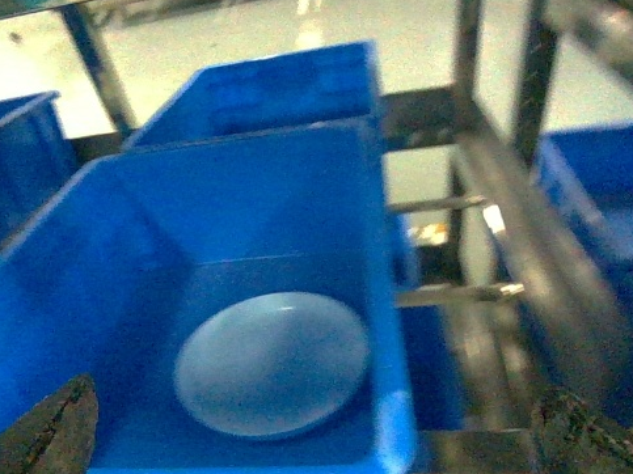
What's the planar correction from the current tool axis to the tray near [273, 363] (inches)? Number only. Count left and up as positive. 0.3, -10.6
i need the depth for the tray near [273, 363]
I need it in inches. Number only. 20.7
